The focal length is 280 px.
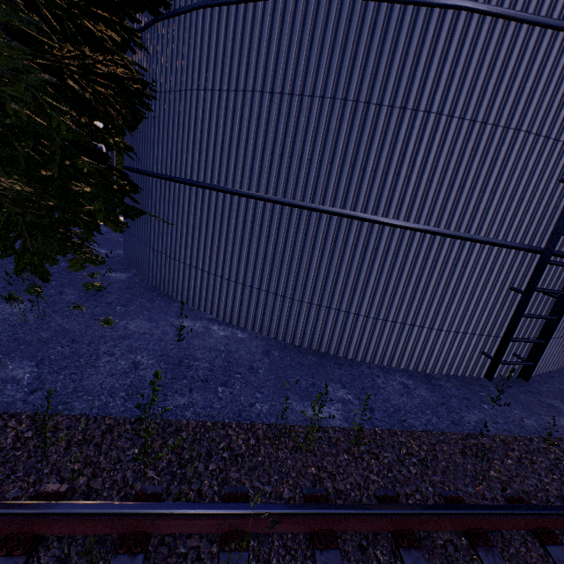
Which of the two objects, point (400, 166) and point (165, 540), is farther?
point (400, 166)

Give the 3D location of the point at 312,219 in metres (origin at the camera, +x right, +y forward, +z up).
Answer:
(0.56, 5.17, 1.14)

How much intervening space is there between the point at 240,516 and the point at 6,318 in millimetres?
5351

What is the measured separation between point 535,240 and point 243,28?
6388 mm

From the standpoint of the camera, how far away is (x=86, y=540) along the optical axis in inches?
85.7

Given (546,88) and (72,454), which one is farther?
(546,88)

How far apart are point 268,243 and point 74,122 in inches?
183

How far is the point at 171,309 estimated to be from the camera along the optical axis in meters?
6.41

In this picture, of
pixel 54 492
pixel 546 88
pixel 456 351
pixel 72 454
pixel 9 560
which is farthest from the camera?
pixel 456 351

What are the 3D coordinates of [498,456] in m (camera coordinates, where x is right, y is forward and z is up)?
(2.94, 3.83, -2.38)

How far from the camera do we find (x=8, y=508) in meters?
2.11

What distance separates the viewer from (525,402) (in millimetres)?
5430

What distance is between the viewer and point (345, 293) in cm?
543

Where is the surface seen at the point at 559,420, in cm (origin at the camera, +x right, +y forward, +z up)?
(497, 505, -249)

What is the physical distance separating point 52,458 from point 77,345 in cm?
232

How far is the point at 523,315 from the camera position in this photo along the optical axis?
5.17m

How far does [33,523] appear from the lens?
7.06ft

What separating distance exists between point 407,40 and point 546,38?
1.96m

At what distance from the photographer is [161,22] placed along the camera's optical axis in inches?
231

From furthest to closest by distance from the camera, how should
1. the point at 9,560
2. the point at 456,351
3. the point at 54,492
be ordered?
the point at 456,351
the point at 54,492
the point at 9,560

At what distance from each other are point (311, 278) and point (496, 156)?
3615 millimetres

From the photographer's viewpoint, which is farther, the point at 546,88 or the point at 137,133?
the point at 137,133

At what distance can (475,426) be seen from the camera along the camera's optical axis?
4.51 meters
